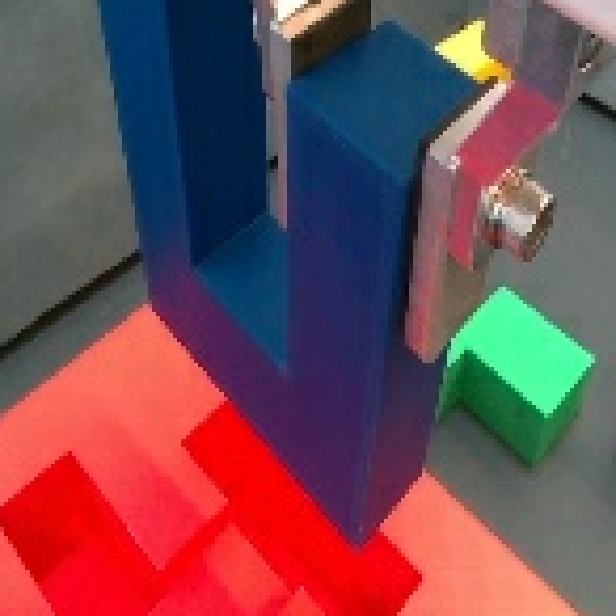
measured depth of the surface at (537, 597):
23 cm.
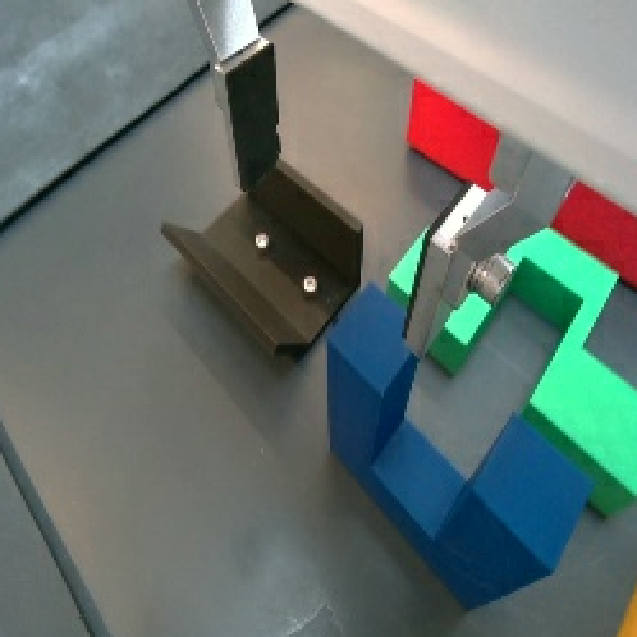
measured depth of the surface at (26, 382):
28 cm.
